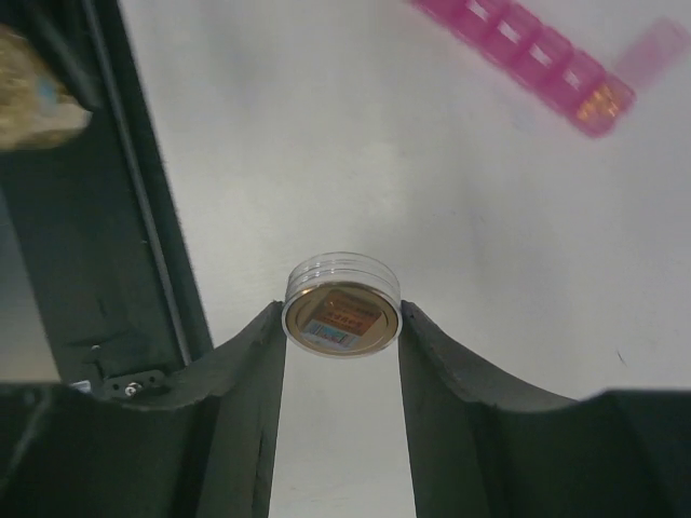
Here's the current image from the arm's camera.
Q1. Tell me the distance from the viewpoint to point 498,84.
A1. ~33.0 cm.

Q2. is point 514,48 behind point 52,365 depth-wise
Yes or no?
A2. No.

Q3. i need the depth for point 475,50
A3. ~32.0 cm.

